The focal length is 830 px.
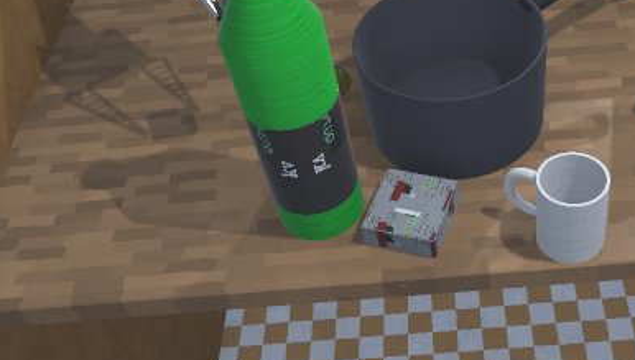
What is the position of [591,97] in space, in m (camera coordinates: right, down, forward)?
(0.306, -0.092, 0.901)

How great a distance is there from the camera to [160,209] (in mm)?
910

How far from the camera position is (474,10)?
36.34 inches

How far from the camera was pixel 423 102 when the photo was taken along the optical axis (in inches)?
30.80

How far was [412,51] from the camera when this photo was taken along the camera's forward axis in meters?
0.96

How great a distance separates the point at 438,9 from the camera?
3.053 feet

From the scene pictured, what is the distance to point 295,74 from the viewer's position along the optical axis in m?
0.69

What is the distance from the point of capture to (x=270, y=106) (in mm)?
708

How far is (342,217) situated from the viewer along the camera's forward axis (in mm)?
826

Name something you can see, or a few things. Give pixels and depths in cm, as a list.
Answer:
- pot [464,60]: 97.7 cm
